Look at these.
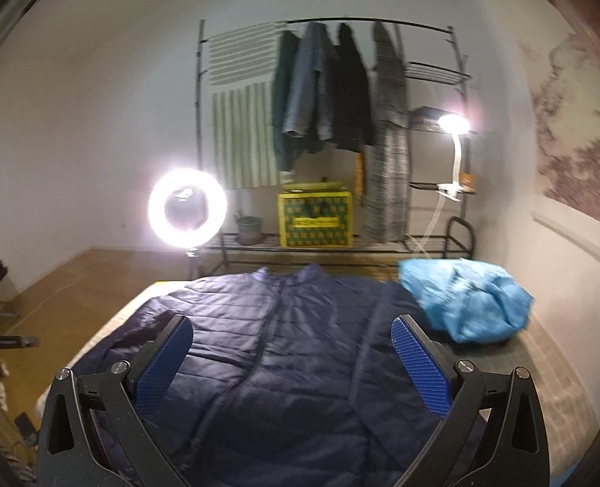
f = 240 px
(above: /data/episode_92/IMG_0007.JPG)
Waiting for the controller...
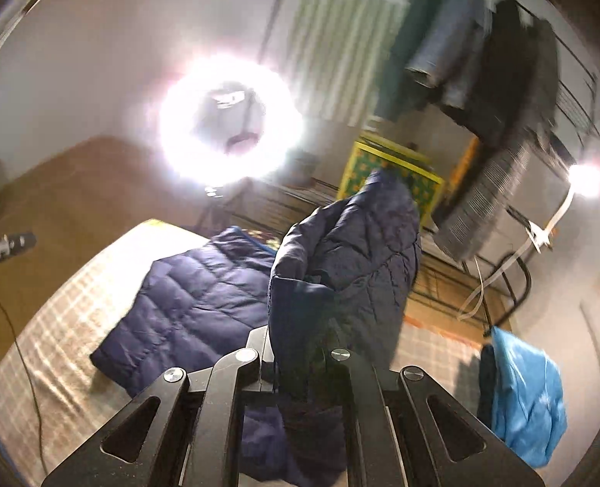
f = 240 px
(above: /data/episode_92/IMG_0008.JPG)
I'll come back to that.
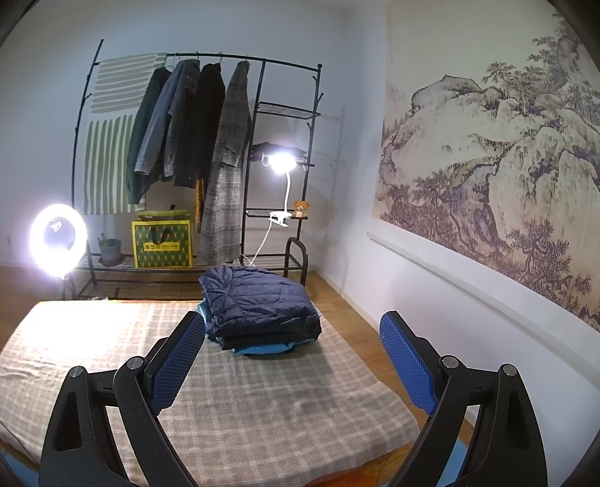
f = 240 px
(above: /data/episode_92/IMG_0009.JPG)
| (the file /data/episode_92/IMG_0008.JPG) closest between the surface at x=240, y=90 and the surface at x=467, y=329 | the surface at x=240, y=90 |
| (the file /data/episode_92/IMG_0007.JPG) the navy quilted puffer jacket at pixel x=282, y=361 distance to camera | 0.39 m |
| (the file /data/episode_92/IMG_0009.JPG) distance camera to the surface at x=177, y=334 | 0.08 m |
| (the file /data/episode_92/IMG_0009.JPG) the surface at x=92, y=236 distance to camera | 1.01 m |
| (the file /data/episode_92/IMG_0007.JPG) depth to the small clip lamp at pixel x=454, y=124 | 0.69 m |
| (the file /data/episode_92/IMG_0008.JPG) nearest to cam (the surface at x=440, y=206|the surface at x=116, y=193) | the surface at x=440, y=206 |
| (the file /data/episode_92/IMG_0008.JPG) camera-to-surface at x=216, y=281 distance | 0.36 m |
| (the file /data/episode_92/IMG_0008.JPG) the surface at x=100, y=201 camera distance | 0.92 m |
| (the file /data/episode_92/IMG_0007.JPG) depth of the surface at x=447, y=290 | 0.41 m |
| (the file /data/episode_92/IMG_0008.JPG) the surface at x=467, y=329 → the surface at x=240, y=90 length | 1.28 m |
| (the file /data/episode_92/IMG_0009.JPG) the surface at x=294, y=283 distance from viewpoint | 0.74 m |
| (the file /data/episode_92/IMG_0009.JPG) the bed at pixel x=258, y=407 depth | 0.41 m |
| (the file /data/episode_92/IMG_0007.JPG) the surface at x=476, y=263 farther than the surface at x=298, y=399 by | 0.20 m |
